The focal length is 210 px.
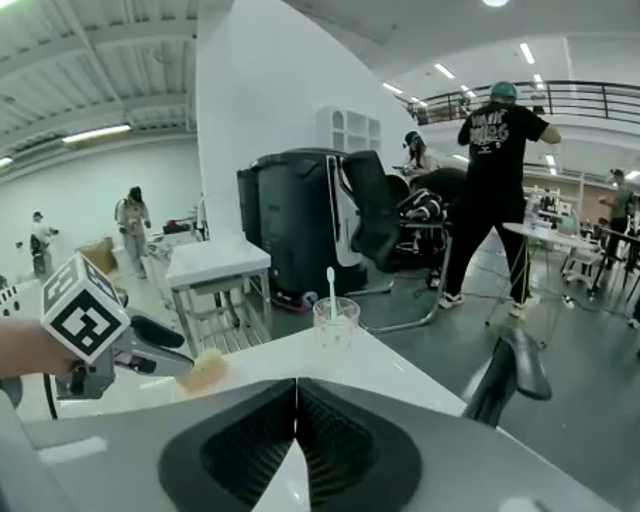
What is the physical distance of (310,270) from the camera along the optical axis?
141.2 centimetres

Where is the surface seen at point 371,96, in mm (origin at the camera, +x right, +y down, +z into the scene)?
(848, -2505, 2973)

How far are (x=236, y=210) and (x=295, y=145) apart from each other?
1422 mm

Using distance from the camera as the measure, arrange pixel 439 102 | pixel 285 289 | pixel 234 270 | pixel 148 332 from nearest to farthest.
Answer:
pixel 148 332 < pixel 234 270 < pixel 285 289 < pixel 439 102

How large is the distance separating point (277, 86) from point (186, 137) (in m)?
2.62

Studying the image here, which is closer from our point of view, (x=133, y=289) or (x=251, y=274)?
(x=251, y=274)

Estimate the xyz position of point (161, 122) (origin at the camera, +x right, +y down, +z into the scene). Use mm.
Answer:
(-2880, -2609, 3055)

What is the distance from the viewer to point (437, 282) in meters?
1.32

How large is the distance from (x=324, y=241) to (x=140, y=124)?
4274mm

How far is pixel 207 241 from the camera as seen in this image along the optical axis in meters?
1.39

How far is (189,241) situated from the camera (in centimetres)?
158.2

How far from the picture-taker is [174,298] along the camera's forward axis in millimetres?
789

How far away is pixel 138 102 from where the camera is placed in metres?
2.21

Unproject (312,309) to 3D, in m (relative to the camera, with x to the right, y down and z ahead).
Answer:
(-0.051, 0.369, 1.438)

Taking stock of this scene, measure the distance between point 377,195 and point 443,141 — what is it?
5675 millimetres

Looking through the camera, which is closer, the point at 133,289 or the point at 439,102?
the point at 133,289

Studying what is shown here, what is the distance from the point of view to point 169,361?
213 mm

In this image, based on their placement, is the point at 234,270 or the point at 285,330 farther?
the point at 285,330

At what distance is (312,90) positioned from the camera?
2.44 meters

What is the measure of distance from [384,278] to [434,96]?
6.29 m

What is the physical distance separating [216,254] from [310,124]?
89.58 inches

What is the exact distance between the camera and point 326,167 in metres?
1.32

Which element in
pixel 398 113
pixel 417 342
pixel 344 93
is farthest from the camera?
pixel 398 113
